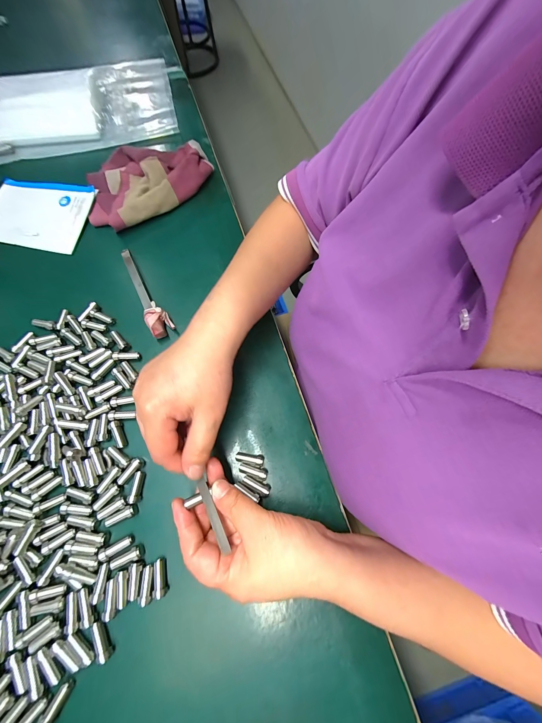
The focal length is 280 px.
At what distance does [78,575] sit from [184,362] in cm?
20.1

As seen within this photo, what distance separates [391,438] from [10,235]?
20.14 inches

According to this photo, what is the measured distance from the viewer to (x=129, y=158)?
392 mm

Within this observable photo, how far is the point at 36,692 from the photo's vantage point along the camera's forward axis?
20.9cm

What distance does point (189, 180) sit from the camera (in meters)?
0.38

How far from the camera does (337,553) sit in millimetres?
203

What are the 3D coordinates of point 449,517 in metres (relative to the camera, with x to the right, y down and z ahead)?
(0.110, 0.096, 0.172)

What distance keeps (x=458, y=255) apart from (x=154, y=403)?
219 mm

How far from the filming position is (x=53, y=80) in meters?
0.43

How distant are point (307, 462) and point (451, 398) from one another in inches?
5.86

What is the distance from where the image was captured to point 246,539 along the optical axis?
0.671 feet

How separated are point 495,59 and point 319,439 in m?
0.28

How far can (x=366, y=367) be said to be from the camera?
218mm

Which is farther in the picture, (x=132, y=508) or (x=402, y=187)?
(x=132, y=508)

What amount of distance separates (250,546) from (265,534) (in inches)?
0.56

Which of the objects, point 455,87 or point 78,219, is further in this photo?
point 78,219

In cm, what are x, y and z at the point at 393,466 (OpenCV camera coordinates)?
(8.8, 7.5, 20.1)

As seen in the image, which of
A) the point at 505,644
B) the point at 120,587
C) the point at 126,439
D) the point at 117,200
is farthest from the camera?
the point at 117,200

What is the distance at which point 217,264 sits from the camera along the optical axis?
1.186 feet

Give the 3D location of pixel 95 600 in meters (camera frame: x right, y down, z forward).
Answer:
(-0.143, 0.194, 0.229)

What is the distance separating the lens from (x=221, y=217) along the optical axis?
1.265ft

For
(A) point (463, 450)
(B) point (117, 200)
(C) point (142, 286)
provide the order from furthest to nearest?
(B) point (117, 200), (C) point (142, 286), (A) point (463, 450)

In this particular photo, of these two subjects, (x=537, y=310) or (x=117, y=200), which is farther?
(x=117, y=200)
